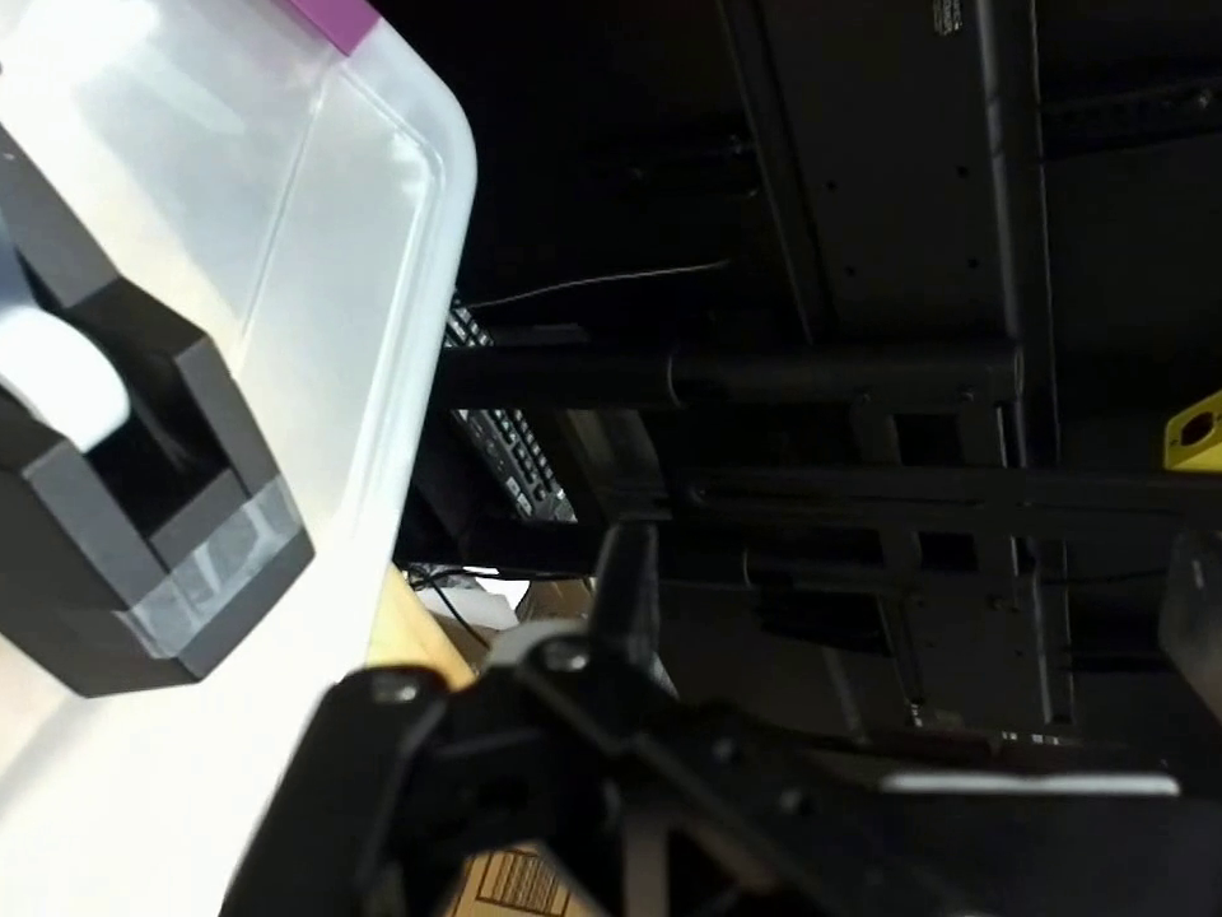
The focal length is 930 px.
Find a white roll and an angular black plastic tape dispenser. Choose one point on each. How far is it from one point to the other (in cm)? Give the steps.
White roll: at (24, 348), depth ~ 21.0 cm
Angular black plastic tape dispenser: at (121, 543), depth ~ 22.1 cm
Gap in the image plane ~ 4.7 cm
Depth gap = 22.1 - 21.0 = 1.1 cm
Distance = sqrt(gap in the image plane**2 + depth gap**2) = sqrt(4.7**2 + 1.1**2) = 4.8 cm
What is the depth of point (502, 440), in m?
1.074
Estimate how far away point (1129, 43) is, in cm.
57.7
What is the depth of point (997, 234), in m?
0.668
